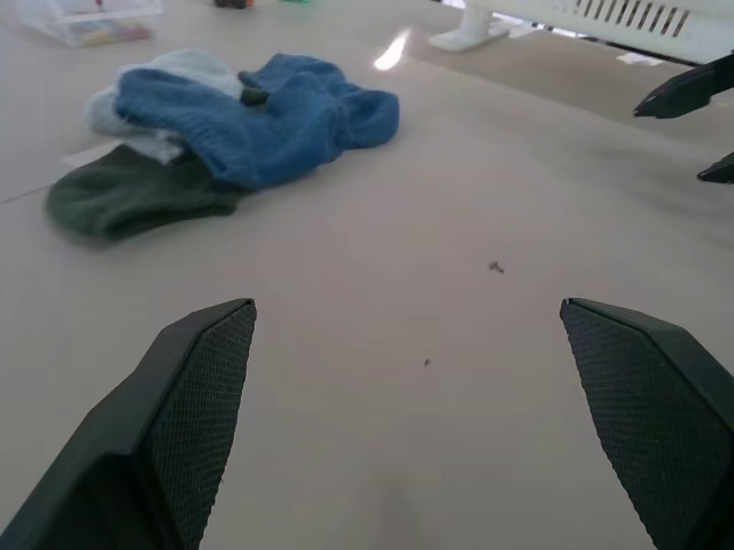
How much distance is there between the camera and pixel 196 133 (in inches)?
9.97

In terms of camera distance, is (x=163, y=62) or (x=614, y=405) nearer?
(x=614, y=405)

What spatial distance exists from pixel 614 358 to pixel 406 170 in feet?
0.837

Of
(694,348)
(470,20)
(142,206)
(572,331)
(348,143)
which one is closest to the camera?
(694,348)

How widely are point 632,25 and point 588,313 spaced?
1.380ft

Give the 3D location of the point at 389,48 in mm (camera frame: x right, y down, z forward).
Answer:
(27, -280, 547)

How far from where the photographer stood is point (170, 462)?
61mm

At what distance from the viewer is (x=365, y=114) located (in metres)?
0.348

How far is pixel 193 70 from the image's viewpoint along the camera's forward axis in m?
0.351

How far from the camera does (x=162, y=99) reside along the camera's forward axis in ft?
0.857

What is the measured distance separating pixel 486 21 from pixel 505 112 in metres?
0.223

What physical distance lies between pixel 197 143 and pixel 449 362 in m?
0.181

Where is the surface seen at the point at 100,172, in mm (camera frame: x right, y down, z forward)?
(-157, -62, 263)

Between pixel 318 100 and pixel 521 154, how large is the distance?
16.2cm

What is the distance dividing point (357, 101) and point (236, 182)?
0.438ft

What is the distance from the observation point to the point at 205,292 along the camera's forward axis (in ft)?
0.699

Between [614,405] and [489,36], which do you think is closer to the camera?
[614,405]

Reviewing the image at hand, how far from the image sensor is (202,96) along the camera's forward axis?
28.1 centimetres

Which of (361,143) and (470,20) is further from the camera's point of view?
(470,20)

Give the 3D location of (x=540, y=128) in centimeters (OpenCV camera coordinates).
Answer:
(15.2, -13.1, 39.5)

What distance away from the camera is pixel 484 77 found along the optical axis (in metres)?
0.492

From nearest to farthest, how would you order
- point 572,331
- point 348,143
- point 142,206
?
point 572,331 < point 142,206 < point 348,143

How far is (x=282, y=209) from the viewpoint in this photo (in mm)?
271
